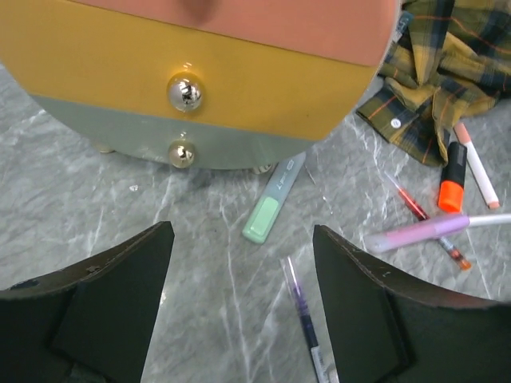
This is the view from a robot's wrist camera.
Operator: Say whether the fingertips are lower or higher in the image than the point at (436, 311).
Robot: Higher.
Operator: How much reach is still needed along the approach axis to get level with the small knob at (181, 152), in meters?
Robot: 0.105 m.
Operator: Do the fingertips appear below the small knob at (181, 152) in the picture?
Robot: Yes.
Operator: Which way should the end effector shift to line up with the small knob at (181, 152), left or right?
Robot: Left.
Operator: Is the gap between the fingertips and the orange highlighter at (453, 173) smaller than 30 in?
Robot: Yes.
